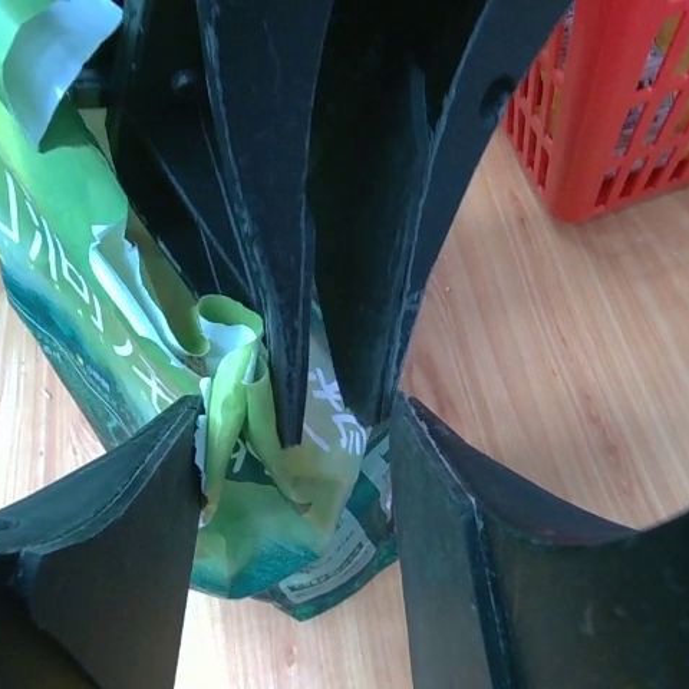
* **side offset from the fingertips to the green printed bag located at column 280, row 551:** right: 2 millimetres
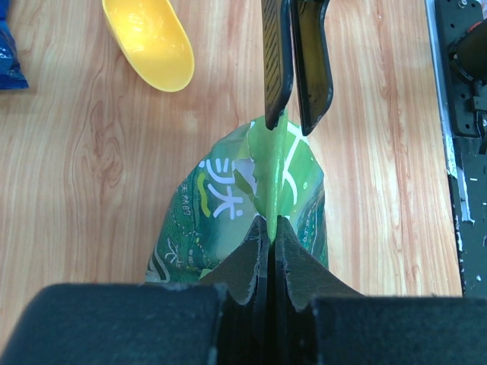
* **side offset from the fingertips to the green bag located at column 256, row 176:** left: 7 millimetres
